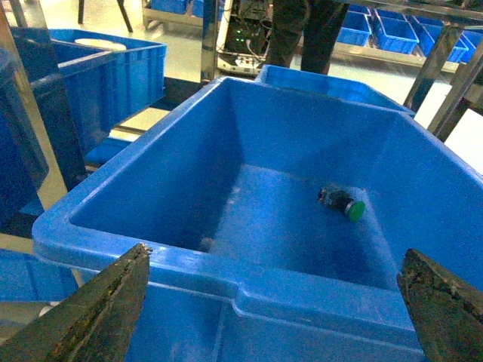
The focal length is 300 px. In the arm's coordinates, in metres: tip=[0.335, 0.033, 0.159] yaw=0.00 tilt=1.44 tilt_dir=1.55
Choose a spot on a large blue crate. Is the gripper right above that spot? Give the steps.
Large blue crate: at (227, 267)
Spot straight below the gripper: below the image
Gap right in the image: about -0.013 m
Gap up in the image: about 0.031 m
Image right, in the arm's axes = (cos(yaw), sin(yaw)) = (cos(0.00), sin(0.00)) = (1.000, 0.000)
Image up, in the arm's axes = (-sin(yaw), cos(yaw)) = (0.000, 1.000)
Move = gap right * image right + gap up * image up = -0.013 * (1.000, 0.000) + 0.031 * (0.000, 1.000) = (-0.013, 0.031) m
Target = tip + move = (0.335, 0.033) + (-0.013, 0.031) = (0.322, 0.064) m
Distance to move = sqrt((-0.013)^2 + 0.031^2) = 0.034 m
Lined up (within 0.02 m)? 0.034 >= 0.02, so no
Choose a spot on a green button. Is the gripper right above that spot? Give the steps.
Green button: at (345, 204)
Spot straight below the gripper: below the image
Gap right in the image: about 0.184 m
Gap up in the image: about 0.323 m
Image right, in the arm's axes = (cos(yaw), sin(yaw)) = (cos(0.00), sin(0.00)) = (1.000, 0.000)
Image up, in the arm's axes = (-sin(yaw), cos(yaw)) = (0.000, 1.000)
Move = gap right * image right + gap up * image up = 0.184 * (1.000, 0.000) + 0.323 * (0.000, 1.000) = (0.184, 0.323) m
Target = tip + move = (0.335, 0.033) + (0.184, 0.323) = (0.519, 0.356) m
Distance to move = sqrt(0.184^2 + 0.323^2) = 0.372 m
Lined up (within 0.02 m)? 0.372 >= 0.02, so no
